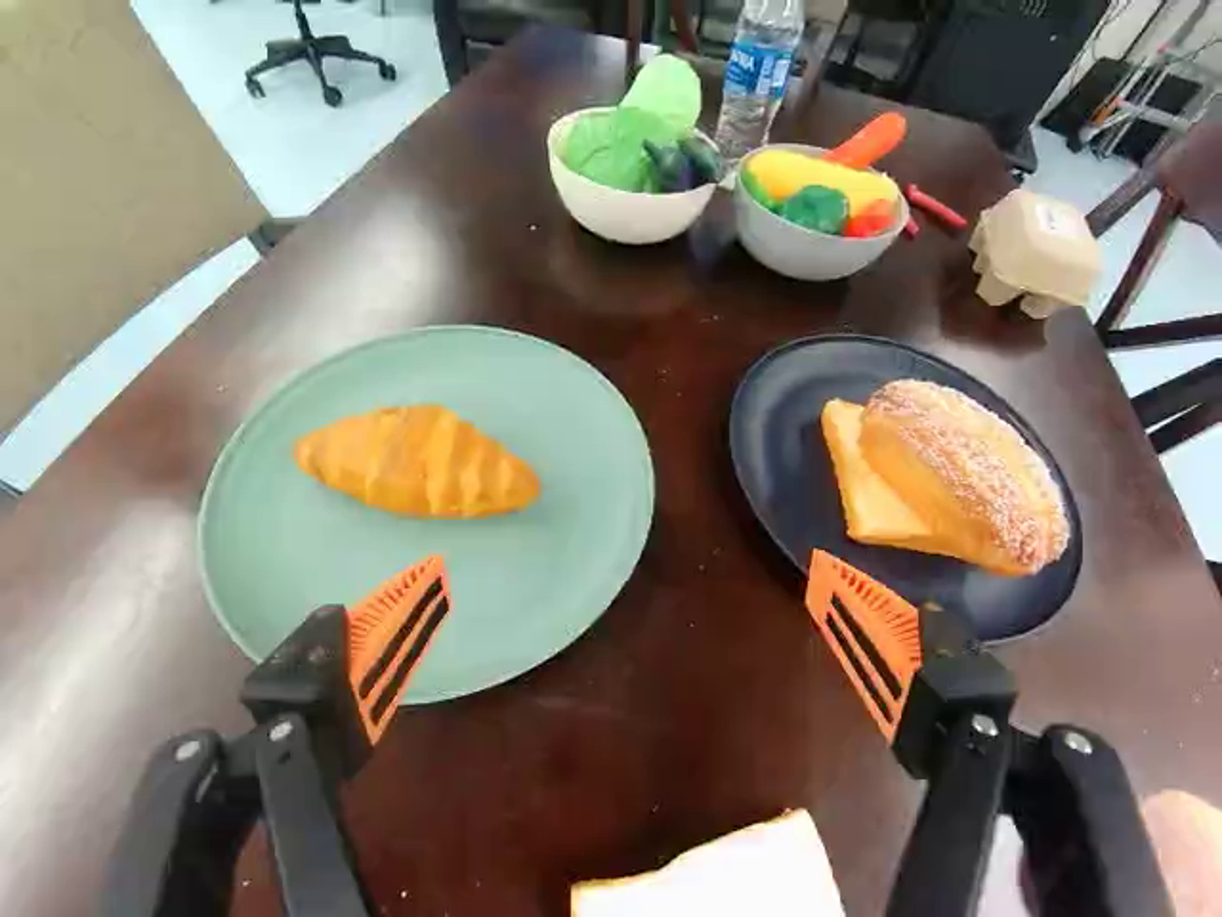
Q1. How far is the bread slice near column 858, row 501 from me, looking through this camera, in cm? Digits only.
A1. 29.9

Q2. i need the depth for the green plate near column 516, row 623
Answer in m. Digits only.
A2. 0.246

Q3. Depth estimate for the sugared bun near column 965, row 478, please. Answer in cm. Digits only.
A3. 25.6

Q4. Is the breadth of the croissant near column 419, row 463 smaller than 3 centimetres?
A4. no

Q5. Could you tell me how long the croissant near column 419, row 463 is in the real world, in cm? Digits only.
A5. 13.2

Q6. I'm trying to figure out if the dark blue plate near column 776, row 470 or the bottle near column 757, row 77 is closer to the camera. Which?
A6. dark blue plate

